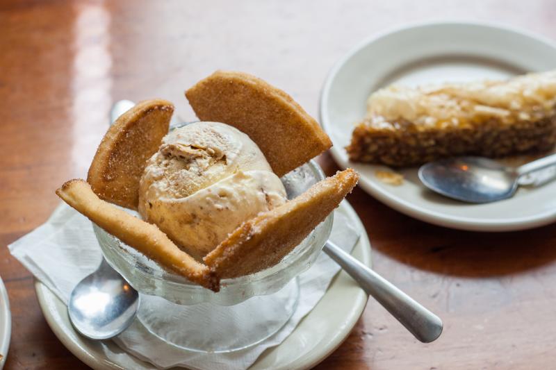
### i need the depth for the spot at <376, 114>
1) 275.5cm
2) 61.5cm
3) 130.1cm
2

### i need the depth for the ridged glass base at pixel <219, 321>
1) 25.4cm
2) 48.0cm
2

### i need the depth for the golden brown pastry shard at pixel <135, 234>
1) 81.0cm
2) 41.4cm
2

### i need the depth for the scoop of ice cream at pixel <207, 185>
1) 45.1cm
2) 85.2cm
1

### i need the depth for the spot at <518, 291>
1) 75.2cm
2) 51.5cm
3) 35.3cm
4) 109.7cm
2

